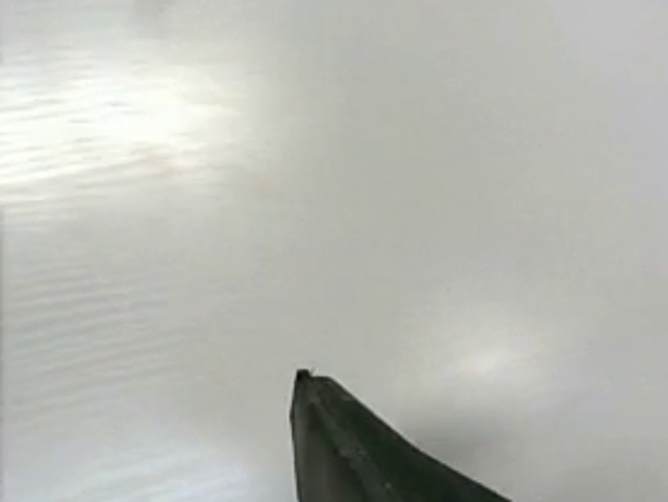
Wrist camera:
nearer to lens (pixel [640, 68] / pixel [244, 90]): pixel [244, 90]
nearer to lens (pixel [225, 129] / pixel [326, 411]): pixel [326, 411]
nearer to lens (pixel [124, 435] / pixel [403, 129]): pixel [124, 435]
